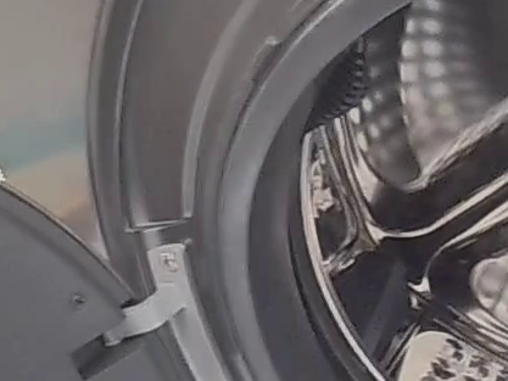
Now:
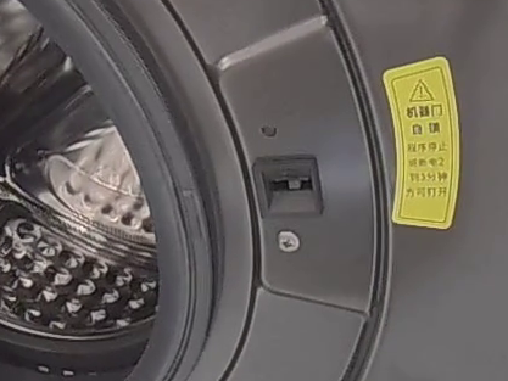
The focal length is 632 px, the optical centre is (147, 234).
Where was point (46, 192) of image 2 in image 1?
[475, 308]
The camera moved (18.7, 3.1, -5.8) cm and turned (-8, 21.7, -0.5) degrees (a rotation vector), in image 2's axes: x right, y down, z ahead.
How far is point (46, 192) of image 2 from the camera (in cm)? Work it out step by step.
Same point in image 1: (475, 308)
Lens distortion: too large to triangulate
Depth ≈ 65.8 cm
